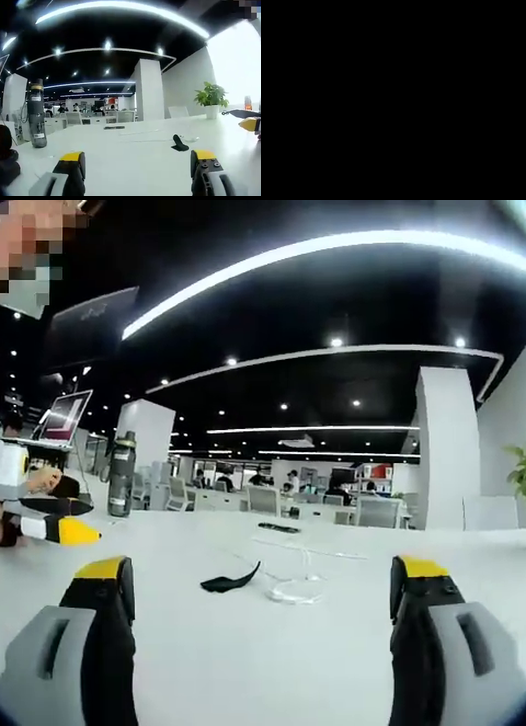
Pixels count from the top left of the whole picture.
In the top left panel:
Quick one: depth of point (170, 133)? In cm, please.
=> 36.4 cm
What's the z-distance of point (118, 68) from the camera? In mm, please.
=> 3869 mm
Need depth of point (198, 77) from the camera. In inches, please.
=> 88.0 in
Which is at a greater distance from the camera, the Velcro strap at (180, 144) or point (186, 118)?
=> Point (186, 118)
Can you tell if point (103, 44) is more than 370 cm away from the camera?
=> No
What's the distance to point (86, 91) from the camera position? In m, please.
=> 5.124 m
